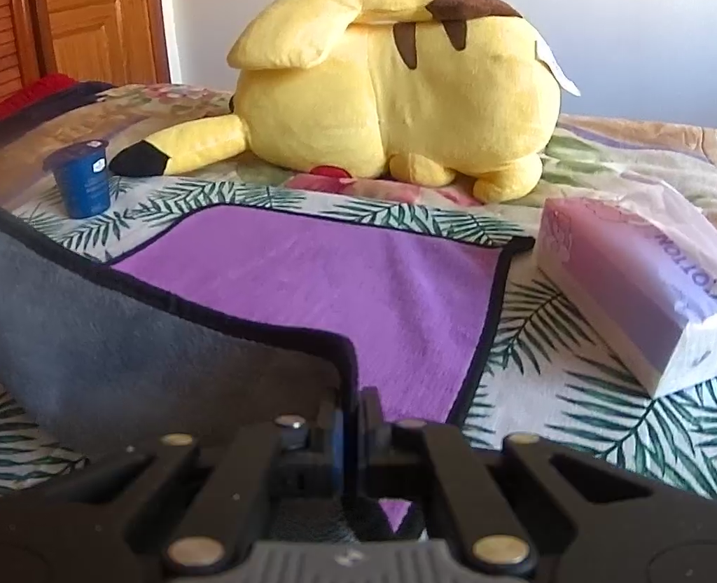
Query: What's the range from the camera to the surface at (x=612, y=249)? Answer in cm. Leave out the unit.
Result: 28.8
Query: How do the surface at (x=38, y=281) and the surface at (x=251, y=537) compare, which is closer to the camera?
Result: surface at (x=251, y=537)
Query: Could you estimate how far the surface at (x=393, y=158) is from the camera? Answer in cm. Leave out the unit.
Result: 56.0
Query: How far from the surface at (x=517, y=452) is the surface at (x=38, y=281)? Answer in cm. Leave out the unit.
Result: 19.4
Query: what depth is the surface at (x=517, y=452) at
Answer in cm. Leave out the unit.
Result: 8.2
